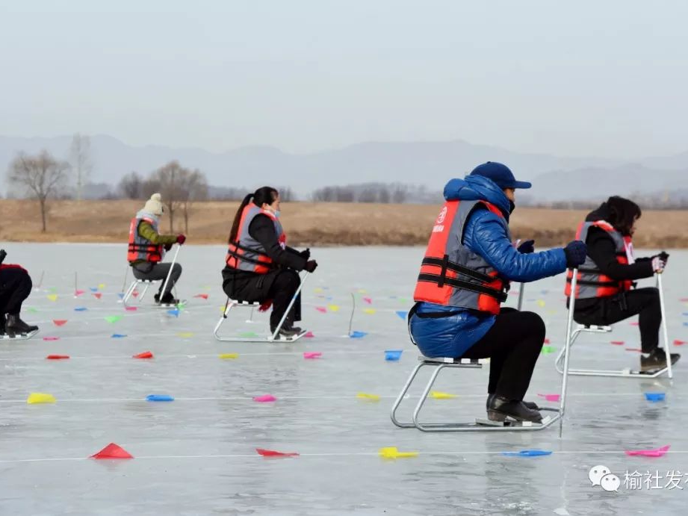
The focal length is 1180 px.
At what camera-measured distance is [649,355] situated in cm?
1017

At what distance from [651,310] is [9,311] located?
6.48 metres

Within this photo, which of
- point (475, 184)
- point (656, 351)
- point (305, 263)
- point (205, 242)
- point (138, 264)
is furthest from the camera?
point (205, 242)

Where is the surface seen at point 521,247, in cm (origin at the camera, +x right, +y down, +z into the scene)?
(114, -7, 761)

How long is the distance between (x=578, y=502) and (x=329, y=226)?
73.6 metres

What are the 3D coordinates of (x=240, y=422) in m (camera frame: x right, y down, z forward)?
(-0.65, 1.03, 7.44)

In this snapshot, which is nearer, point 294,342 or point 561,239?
point 294,342

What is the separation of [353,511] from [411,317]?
2.33 metres

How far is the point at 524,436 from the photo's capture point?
23.1ft

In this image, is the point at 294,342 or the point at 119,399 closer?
the point at 119,399

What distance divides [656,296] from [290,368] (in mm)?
3231

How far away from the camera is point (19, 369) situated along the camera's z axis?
9.90m

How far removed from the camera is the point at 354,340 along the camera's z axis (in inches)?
504

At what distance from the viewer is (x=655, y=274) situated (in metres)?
9.91

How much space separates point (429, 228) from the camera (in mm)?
79026

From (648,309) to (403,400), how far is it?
289cm

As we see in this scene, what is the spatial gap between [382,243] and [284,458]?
188ft

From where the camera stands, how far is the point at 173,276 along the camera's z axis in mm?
16998

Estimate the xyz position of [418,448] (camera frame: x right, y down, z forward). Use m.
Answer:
(0.42, 1.06, 6.60)

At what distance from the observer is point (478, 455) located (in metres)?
6.43

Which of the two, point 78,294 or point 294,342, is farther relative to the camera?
point 78,294

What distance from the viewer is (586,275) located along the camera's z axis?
33.4 feet

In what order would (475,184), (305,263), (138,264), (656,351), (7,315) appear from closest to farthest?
1. (475,184)
2. (656,351)
3. (305,263)
4. (7,315)
5. (138,264)
